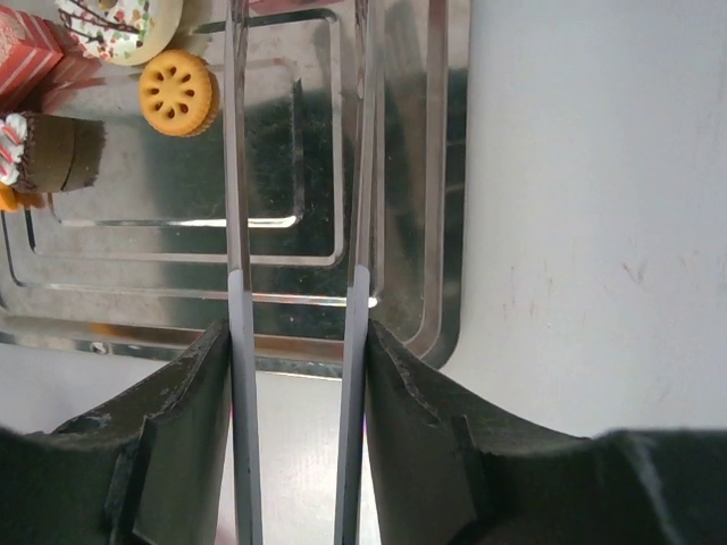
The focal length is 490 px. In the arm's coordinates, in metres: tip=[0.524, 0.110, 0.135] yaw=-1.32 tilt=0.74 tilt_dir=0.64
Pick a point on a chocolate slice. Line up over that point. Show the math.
Chocolate slice: pixel (41, 148)
Spot straight below the gripper: (376, 256)
Offset right in the picture: about -0.198 m
Offset up in the picture: about 0.057 m
Picture right, in the arm's axes = (cos(yaw), sin(yaw)) = (cos(-1.32), sin(-1.32)) = (0.248, -0.969)
Picture up, in the arm's axes = (-sin(yaw), cos(yaw)) = (0.969, 0.248)
Move = offset right * picture right + offset up * picture up = -0.198 * (0.248, -0.969) + 0.057 * (0.969, 0.248) = (0.006, 0.206) m
Goal = tip + move = (0.524, 0.110) + (0.006, 0.206) = (0.530, 0.316) m
Distance to move = sqrt(0.006^2 + 0.206^2) = 0.206 m
Lined up to begin with (within 0.02 m)? 0.206 >= 0.02, so no
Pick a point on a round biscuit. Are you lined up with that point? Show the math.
Round biscuit: pixel (178, 93)
Spot straight below the gripper: (376, 256)
Offset right in the picture: about -0.111 m
Offset up in the picture: about 0.086 m
Picture right, in the arm's axes = (cos(yaw), sin(yaw)) = (cos(-1.32), sin(-1.32)) = (0.248, -0.969)
Picture up, in the arm's axes = (-sin(yaw), cos(yaw)) = (0.969, 0.248)
Move = offset right * picture right + offset up * picture up = -0.111 * (0.248, -0.969) + 0.086 * (0.969, 0.248) = (0.056, 0.129) m
Goal = tip + move = (0.524, 0.110) + (0.056, 0.129) = (0.580, 0.239) m
Distance to move = sqrt(0.056^2 + 0.129^2) = 0.141 m
Lined up (within 0.02 m)? 0.141 >= 0.02, so no
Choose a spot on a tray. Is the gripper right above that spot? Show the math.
Tray: pixel (160, 250)
Spot straight below the gripper: (376, 256)
Offset right in the picture: about -0.137 m
Offset up in the picture: about -0.005 m
Picture right, in the arm's axes = (cos(yaw), sin(yaw)) = (cos(-1.32), sin(-1.32)) = (0.248, -0.969)
Picture up, in the arm's axes = (-sin(yaw), cos(yaw)) = (0.969, 0.248)
Move = offset right * picture right + offset up * picture up = -0.137 * (0.248, -0.969) + (-0.005) * (0.969, 0.248) = (-0.039, 0.132) m
Goal = tip + move = (0.524, 0.110) + (-0.039, 0.132) = (0.485, 0.242) m
Distance to move = sqrt((-0.039)^2 + 0.132^2) = 0.138 m
Lined up (within 0.02 m)? 0.138 >= 0.02, so no
